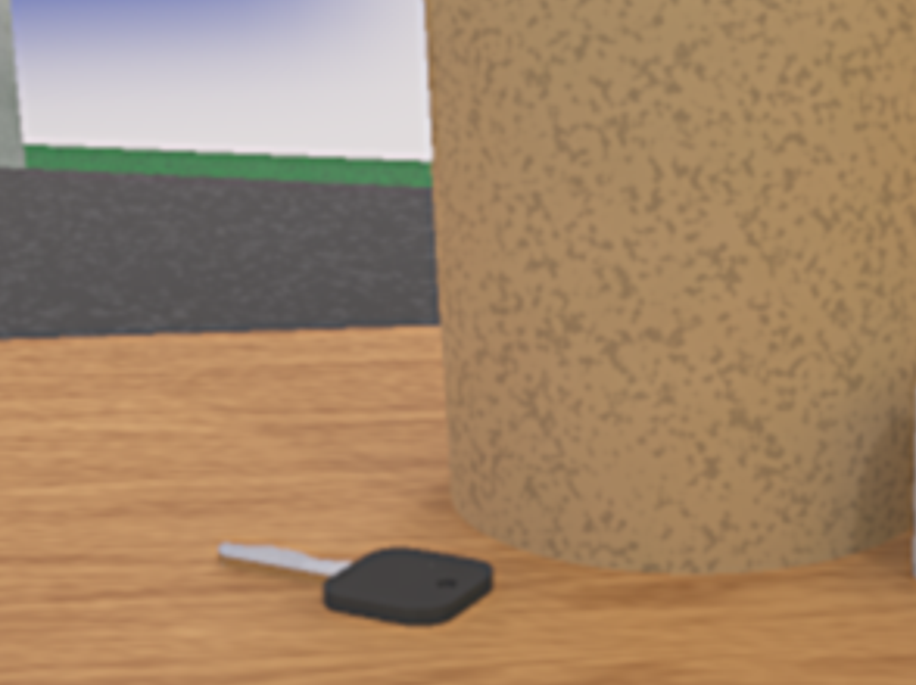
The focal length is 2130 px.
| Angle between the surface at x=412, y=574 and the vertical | 90° |
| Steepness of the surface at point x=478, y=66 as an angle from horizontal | 89° |
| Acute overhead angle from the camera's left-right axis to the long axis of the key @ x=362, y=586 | 29° |
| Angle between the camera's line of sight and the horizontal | 15° |
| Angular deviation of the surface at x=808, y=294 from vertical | 1° |
